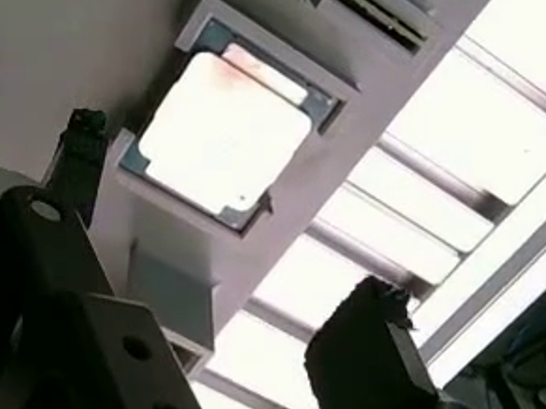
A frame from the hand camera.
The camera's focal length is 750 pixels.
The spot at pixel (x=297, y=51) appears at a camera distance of 22.8 centimetres.
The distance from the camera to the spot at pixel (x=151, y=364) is 8.3 centimetres.
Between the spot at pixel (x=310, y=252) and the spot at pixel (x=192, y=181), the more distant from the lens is the spot at pixel (x=310, y=252).
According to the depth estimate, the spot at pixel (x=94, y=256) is 10.3 centimetres from the camera.
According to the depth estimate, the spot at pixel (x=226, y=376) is 30.5 centimetres from the camera.
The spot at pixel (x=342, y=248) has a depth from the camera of 28.3 centimetres.
